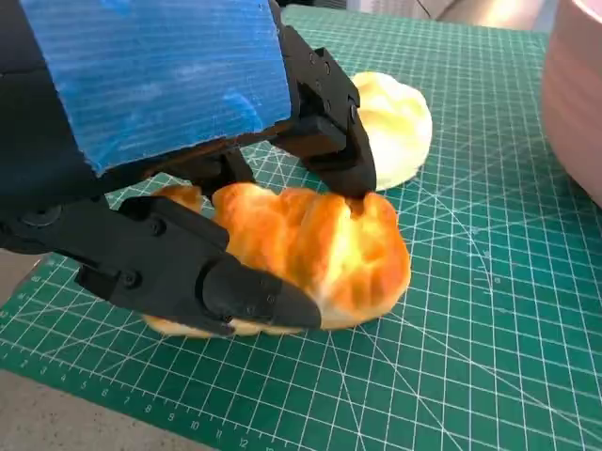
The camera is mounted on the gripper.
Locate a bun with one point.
(394, 127)
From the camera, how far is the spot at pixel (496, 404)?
13.7 cm
